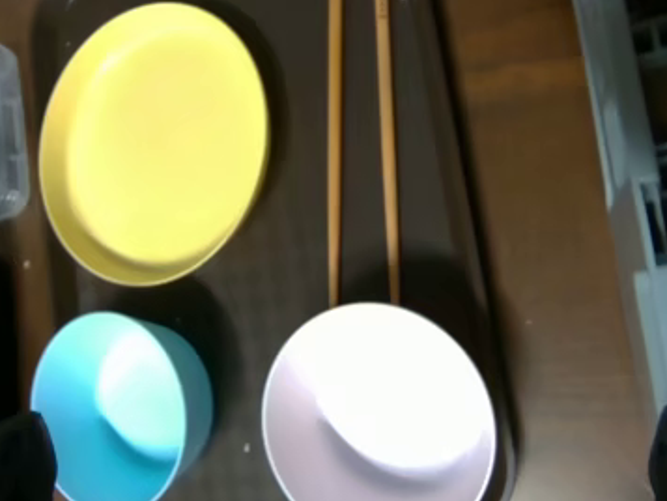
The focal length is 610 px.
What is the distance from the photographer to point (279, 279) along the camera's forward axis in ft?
1.213

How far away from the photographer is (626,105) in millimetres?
212

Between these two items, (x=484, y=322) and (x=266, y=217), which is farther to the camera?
(x=266, y=217)

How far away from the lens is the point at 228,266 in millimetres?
385

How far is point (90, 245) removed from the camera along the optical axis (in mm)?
420

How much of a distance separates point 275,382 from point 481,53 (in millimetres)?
210

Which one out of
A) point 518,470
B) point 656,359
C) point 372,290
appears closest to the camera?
point 656,359

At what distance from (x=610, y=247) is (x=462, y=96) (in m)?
0.112

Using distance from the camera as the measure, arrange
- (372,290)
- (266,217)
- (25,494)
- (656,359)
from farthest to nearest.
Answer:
(266,217) > (372,290) > (656,359) > (25,494)

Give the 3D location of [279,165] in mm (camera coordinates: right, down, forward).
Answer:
(-33, -52, 373)

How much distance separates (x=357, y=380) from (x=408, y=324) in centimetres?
5.9

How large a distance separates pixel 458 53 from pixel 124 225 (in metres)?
0.246

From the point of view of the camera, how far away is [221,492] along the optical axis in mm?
379

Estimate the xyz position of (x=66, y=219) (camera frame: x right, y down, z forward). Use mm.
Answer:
(-187, -22, 425)

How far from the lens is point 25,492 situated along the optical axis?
0.089 metres

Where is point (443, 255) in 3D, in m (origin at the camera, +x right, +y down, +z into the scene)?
(0.060, 0.002, 0.330)

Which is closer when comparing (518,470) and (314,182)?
(518,470)

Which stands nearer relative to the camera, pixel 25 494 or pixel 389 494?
pixel 25 494

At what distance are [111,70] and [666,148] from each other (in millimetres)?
349

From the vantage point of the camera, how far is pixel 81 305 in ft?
1.420

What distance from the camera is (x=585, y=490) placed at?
0.979 feet

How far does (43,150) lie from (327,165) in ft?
0.696

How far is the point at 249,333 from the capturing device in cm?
37.7
